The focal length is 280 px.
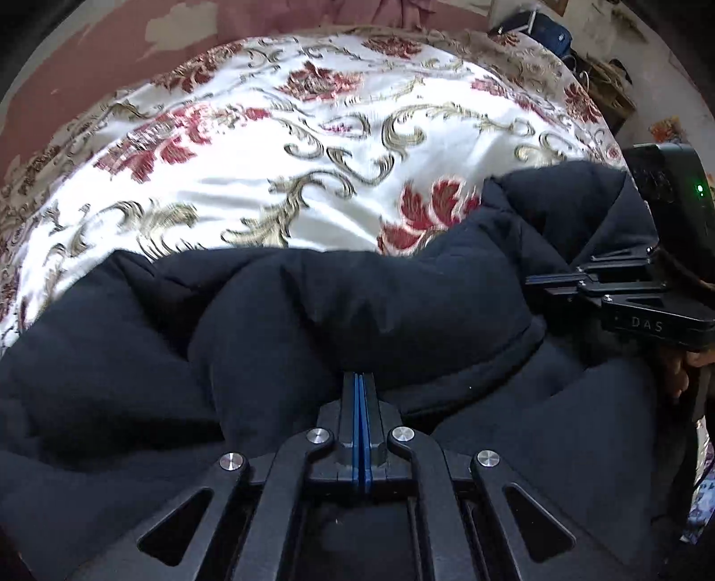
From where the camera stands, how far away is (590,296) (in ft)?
0.398

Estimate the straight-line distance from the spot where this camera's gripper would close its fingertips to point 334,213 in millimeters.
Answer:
131

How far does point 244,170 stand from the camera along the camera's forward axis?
6.89 inches

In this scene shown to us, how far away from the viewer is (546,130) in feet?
0.671

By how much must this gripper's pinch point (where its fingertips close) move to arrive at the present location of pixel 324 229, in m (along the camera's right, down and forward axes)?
(-0.020, -0.094, 0.061)

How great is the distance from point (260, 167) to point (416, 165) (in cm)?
13.8

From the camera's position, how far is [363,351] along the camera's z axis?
102mm

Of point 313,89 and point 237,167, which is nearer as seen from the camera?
point 237,167

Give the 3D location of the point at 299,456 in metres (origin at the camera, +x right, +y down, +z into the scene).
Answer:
(-0.014, 0.038, 0.065)

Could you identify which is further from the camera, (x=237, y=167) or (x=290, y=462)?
(x=237, y=167)

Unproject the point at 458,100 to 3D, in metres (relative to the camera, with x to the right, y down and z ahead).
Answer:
(0.116, -0.232, 0.221)

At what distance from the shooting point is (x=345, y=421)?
80mm

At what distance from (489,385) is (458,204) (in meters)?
0.169

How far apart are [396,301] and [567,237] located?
0.532 feet

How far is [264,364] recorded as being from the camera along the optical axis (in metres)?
0.086

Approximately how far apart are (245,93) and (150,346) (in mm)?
321

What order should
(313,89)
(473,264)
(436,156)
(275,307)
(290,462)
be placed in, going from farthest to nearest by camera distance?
1. (313,89)
2. (436,156)
3. (473,264)
4. (275,307)
5. (290,462)

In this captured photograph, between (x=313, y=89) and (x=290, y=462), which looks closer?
(x=290, y=462)

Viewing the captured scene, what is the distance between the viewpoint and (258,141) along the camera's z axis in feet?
0.618

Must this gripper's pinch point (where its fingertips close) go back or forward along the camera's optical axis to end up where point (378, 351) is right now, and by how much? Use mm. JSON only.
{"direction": "back", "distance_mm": 28}

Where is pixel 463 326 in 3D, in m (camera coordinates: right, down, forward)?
(0.046, 0.006, 0.108)

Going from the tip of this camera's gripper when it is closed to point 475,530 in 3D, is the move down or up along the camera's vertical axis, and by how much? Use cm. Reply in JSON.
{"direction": "down", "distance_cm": 1.7}

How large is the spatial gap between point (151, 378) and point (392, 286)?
0.096 m

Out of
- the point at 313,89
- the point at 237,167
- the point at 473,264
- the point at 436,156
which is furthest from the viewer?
the point at 313,89

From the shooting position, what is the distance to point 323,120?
10.49 inches

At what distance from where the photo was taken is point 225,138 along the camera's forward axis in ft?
0.591

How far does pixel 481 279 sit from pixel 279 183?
0.501 feet
